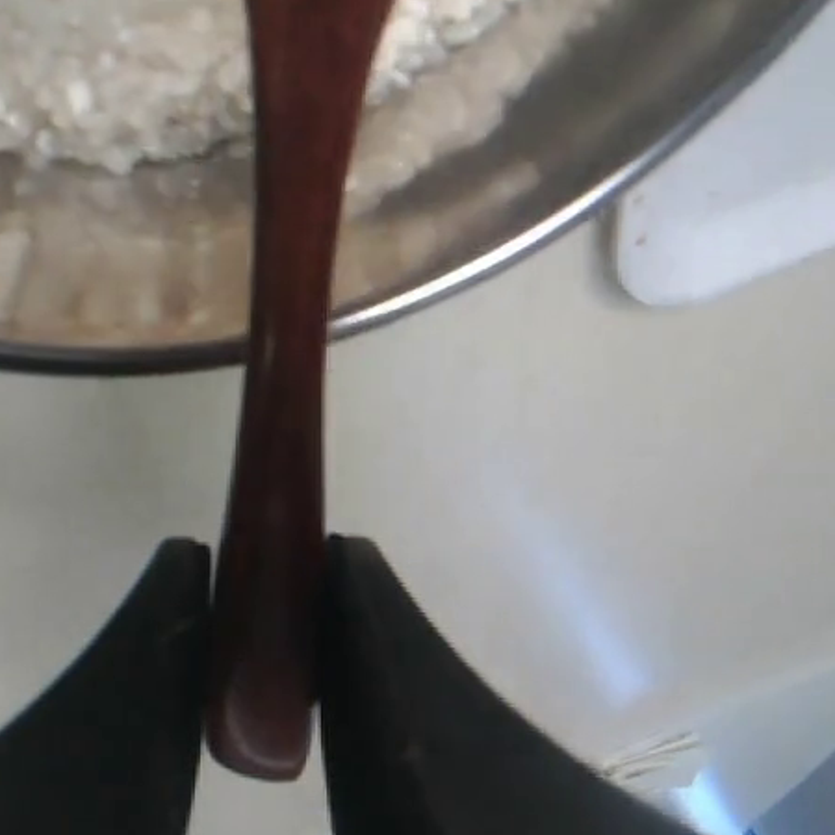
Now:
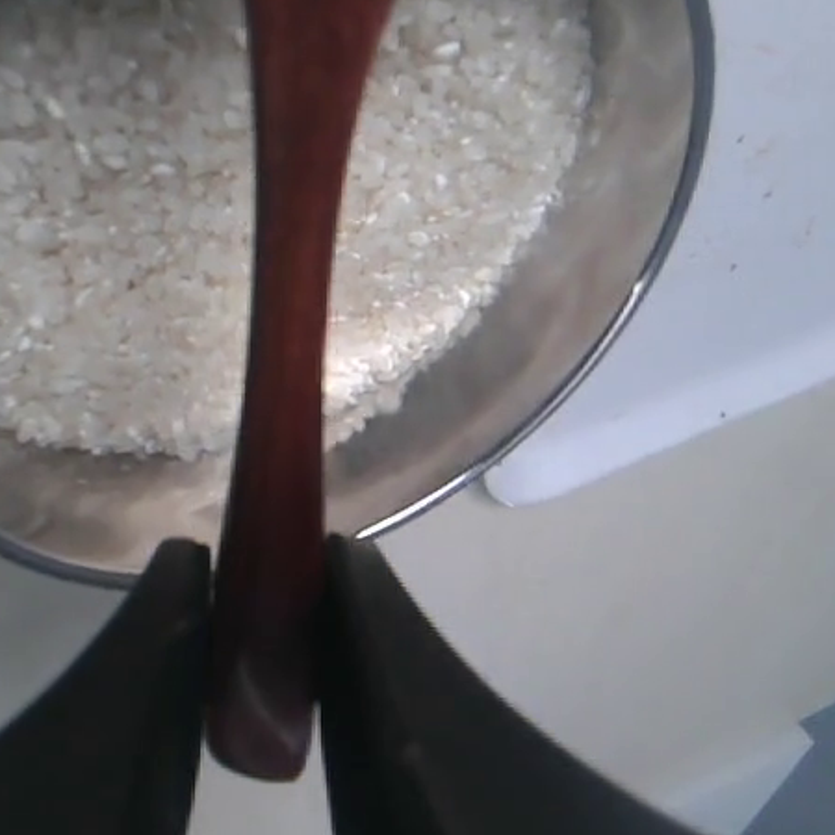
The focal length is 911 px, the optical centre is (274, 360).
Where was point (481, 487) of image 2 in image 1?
[610, 281]
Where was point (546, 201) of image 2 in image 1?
out of view
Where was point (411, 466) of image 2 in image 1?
[502, 184]
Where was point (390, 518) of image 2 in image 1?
[462, 269]
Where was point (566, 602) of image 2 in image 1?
[711, 440]
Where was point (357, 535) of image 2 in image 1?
[403, 296]
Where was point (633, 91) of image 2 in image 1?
out of view
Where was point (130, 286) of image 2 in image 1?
out of view
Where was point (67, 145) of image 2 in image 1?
out of view
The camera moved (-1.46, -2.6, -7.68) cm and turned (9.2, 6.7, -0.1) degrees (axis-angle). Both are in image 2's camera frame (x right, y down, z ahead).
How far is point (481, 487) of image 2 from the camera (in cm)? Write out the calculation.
Match in image 1: (610, 281)
Lens distortion: small
Without the rotation = (610, 281) rotated by (-9.2, -6.7, 0.1) degrees = (493, 428)
Parallax in y = 428 − 487 = -59 px
Pixels from centre = 428 − 360 = 68 px
Depth = (focal length × move down − pixels from centre × move ahead) / parallax = (911 × (-2.6) − 68 × (-7.68)) / (-59) = (-2368.6 − (-522.24)) / (-59) = -1846.36 / (-59) = 31.3 cm
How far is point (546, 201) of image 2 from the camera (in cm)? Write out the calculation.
Match in image 1: out of view, so can't triangulate
Depth ≈ 18.3 cm
